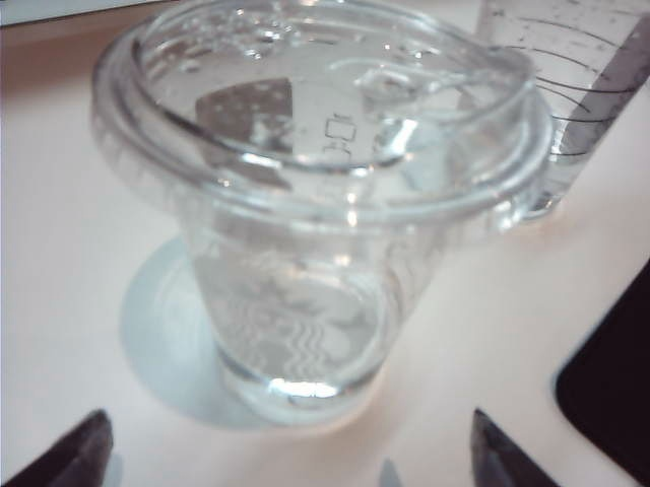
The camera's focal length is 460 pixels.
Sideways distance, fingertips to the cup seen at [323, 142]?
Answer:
right: 1 millimeter
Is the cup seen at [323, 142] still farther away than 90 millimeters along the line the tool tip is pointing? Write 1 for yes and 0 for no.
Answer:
1
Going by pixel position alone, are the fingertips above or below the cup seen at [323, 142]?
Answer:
below
